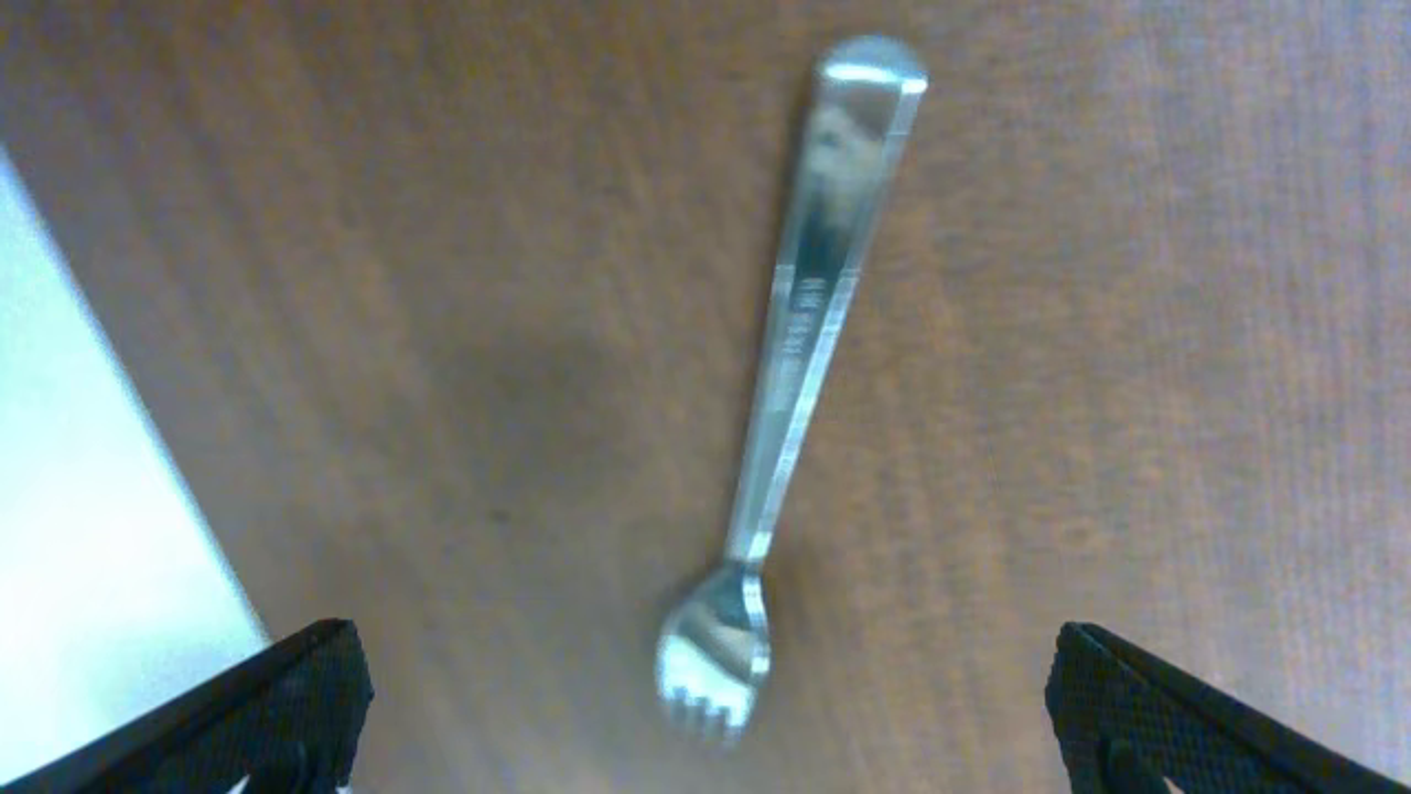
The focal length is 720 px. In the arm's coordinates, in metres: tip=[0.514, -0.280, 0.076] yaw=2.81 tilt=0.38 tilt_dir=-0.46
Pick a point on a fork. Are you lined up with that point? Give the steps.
Fork: at (713, 647)
Where the gripper would land: (830, 425)
Error right in the image ≈ -0.023 m
Error up in the image ≈ -0.060 m
Image right, in the arm's axes = (cos(yaw), sin(yaw)) = (cos(2.81), sin(2.81)) = (-0.946, 0.326)
Image up, in the arm's axes = (-sin(yaw), cos(yaw)) = (-0.326, -0.946)
Move = error right × image right + error up × image up = -0.023 × (-0.946, 0.326) + (-0.060) × (-0.326, -0.946) = (0.041, 0.049) m
Target = tip + move = (0.514, -0.280) + (0.041, 0.049) = (0.555, -0.231) m
Distance to move = √(0.041² + 0.049²) = 0.064 m
Lined up (within 0.02 m)? 0.064 ≥ 0.02, so no
